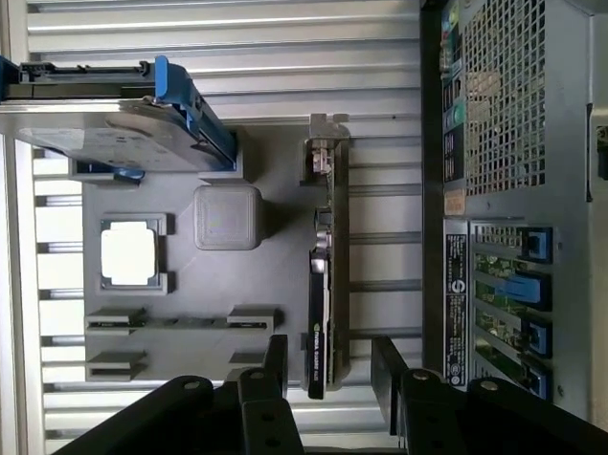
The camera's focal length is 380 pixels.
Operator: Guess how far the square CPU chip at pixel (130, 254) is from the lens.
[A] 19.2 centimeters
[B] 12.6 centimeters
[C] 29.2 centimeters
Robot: C
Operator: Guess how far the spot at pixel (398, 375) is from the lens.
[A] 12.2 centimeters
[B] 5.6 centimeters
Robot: A
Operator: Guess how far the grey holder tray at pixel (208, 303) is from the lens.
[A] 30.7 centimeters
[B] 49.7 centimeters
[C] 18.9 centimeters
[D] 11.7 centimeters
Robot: A
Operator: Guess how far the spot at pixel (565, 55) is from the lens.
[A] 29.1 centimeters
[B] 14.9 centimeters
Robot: B
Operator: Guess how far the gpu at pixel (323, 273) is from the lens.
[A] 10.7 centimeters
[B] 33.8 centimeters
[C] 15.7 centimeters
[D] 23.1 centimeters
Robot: D
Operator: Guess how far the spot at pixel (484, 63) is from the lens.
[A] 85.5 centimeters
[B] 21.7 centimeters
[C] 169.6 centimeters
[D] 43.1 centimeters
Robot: B
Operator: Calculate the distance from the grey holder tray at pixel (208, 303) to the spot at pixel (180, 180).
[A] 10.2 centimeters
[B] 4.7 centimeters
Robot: A
